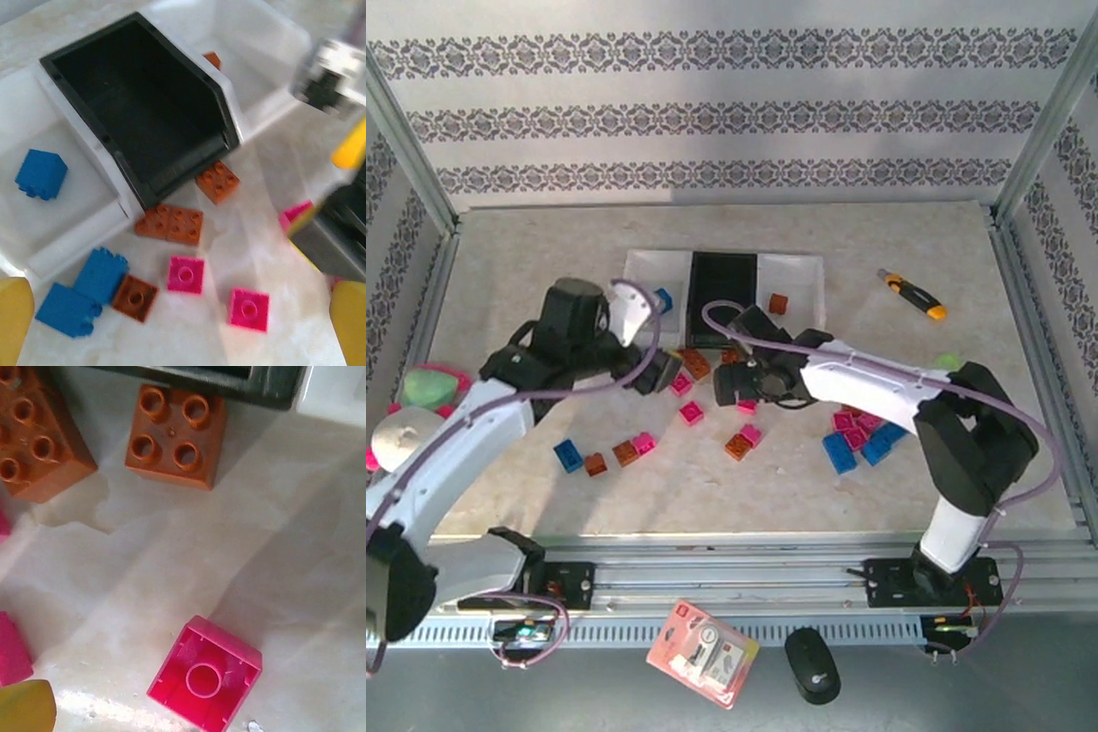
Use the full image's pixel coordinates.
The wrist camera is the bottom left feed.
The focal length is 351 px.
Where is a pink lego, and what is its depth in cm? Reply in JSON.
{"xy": [204, 677], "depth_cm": 12.9}
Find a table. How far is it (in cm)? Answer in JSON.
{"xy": [356, 570], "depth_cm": 13.9}
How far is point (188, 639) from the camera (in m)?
0.130
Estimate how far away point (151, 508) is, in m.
0.149
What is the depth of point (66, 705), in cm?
15.8
